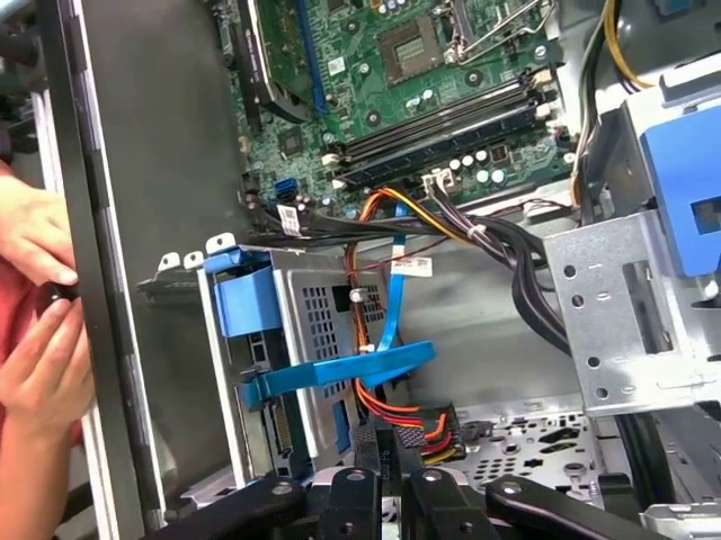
3D dist pixel x=135, y=164 to pixel x=136, y=168: 2 millimeters
pixel x=267, y=223 depth (from camera): 297 millimeters
estimated depth of pixel x=598, y=334: 143 millimeters
dist pixel x=267, y=223 to pixel x=267, y=155: 101 millimeters
pixel x=135, y=164 distance from lens: 256 millimeters
pixel x=136, y=168 depth value: 256 millimeters
